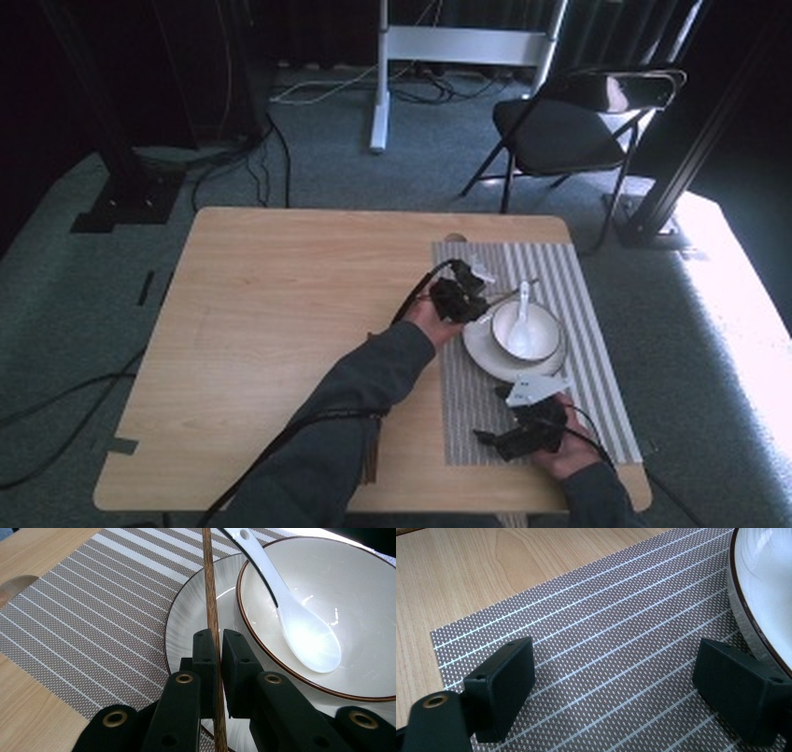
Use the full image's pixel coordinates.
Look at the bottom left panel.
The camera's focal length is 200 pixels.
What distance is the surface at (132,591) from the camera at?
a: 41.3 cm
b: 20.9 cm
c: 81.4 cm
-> b
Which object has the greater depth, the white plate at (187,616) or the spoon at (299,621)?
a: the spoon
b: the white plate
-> b
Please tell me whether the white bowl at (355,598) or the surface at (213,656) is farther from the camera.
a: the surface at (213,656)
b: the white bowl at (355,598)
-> b
